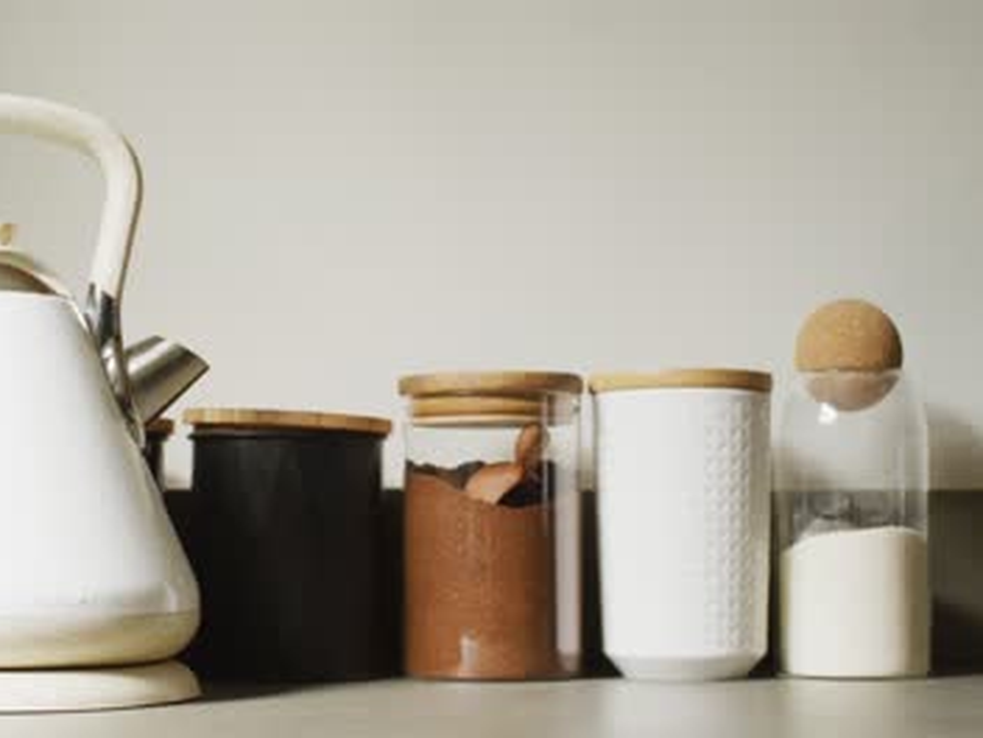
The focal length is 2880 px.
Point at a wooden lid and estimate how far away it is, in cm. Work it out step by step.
Position in the image: (286, 420)
Opposite edges: (185, 415), (392, 426)
Size in pixels = √((392 − 185)² + (426 − 415)²) = 207 px
True size ≈ 11.0 cm
Depth = focal length × true size / size in pixels = 2880 × 11.0 / 207 = 153.0 cm
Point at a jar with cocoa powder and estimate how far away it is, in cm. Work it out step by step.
Position in the image: (492, 526)
Opposite edges: (492, 373), (492, 677)
Size in pixels = 677 − 373 = 304 px
True size ≈ 16.3 cm
Depth = focal length × true size / size in pixels = 2880 × 16.3 / 304 = 154.4 cm
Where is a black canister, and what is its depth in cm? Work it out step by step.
Position in the image: (289, 546)
Opposite edges: (280, 412), (297, 680)
Size in pixels = √((297 − 280)² + (680 − 412)²) = 269 px
True size ≈ 14.3 cm
Depth = focal length × true size / size in pixels = 2880 × 14.3 / 269 = 153.1 cm
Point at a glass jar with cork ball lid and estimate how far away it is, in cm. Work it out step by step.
Position in the image: (853, 504)
Opposite edges: (850, 300), (855, 677)
Size in pixels = √((855 − 850)² + (677 − 300)²) = 377 px
True size ≈ 20.5 cm
Depth = focal length × true size / size in pixels = 2880 × 20.5 / 377 = 156.6 cm
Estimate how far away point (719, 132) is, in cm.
171.1
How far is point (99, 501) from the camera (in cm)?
139.4
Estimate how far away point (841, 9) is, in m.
1.713
